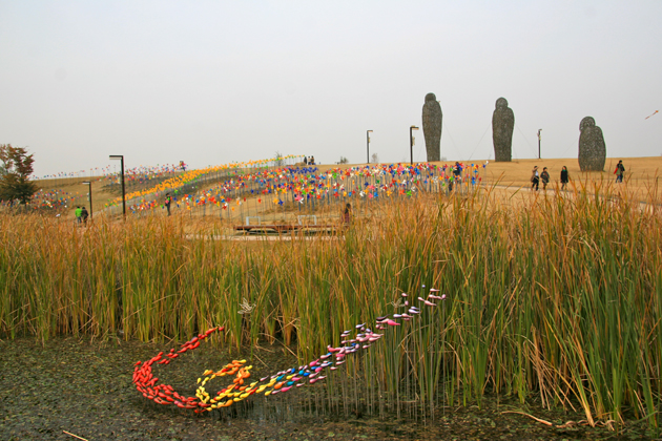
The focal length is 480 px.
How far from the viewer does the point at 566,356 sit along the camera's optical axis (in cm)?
301

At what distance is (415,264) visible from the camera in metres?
3.45

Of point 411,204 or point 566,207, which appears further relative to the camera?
point 411,204

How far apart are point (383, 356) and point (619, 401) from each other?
1.41 meters

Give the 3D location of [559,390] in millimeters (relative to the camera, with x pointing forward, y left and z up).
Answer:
(3070, -1454, -1080)

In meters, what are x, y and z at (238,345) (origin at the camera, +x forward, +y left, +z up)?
(4.28, 0.82, -1.11)

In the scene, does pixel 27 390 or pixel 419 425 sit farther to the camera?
pixel 27 390

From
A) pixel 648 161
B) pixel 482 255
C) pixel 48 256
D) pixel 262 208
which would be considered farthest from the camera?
pixel 648 161

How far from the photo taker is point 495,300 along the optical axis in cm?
325

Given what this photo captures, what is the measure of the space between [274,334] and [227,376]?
31.8 inches

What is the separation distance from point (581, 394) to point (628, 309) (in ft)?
1.87

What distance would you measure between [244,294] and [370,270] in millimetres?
1501

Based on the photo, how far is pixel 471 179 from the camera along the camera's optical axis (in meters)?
4.01

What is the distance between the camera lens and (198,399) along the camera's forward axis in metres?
3.35

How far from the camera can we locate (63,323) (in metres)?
5.16

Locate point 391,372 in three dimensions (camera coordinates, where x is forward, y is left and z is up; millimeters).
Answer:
(3312, -415, -1042)

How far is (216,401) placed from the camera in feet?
10.8

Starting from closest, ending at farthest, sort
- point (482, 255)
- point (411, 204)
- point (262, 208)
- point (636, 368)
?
point (636, 368), point (482, 255), point (411, 204), point (262, 208)

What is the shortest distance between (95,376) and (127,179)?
108 ft

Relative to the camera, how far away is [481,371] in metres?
3.12

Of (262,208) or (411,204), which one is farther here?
(262,208)

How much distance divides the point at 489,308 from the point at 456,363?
19.2 inches

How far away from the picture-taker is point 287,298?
4.35 metres
